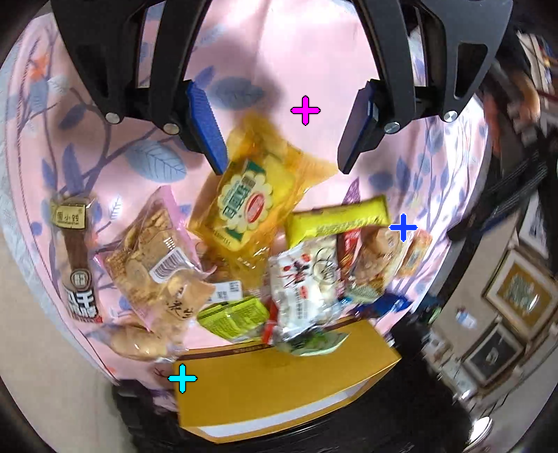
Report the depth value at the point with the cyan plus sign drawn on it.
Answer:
20.4 cm
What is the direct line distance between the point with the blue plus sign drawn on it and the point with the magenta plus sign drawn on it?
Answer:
20.3 cm
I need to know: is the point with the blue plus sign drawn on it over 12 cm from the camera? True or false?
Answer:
true
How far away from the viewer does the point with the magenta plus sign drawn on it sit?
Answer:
16.0 cm
